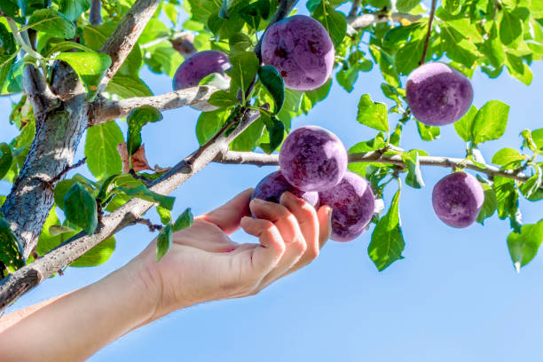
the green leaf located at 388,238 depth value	63.5 centimetres.
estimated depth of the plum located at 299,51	50.5 centimetres.
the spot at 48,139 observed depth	52.0 centimetres.
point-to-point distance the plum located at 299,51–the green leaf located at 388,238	19.7 centimetres.
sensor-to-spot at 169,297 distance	47.4 centimetres.
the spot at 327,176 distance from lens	50.2 centimetres.
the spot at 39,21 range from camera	49.2 centimetres.
